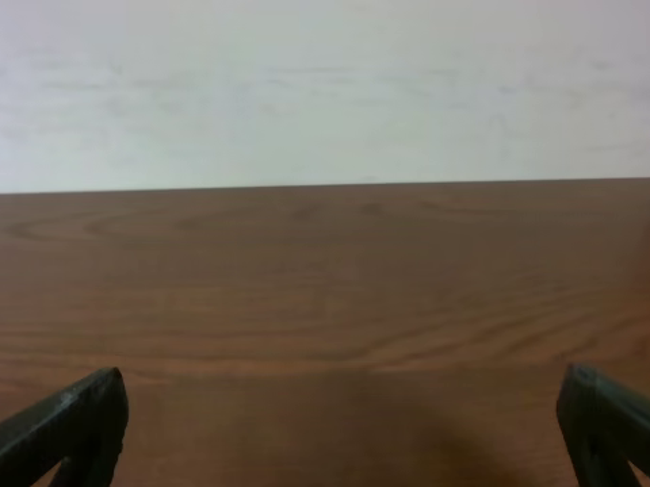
### What's the camera's distance to the spot at pixel <642, 279>?
About 0.417 metres.

### i need the depth for the spot at pixel <409, 33>
About 0.526 metres.

### Estimate depth: the spot at pixel <566, 257>.
About 0.453 metres.

### Is the spot at pixel <165, 318> nearer to the point the photo was taken from than the spot at pixel <373, 386>?
No.

### How do the spot at pixel <239, 422> and the spot at pixel <489, 23> compare, which is closer to the camera?
The spot at pixel <239, 422>.

### Not the pixel distance, the real one: how far is the spot at pixel <239, 422> from the spot at pixel <373, 386>?
About 0.095 metres.

### Can you measure the spot at pixel <566, 257> to the spot at pixel <409, 33>?
About 0.318 metres.

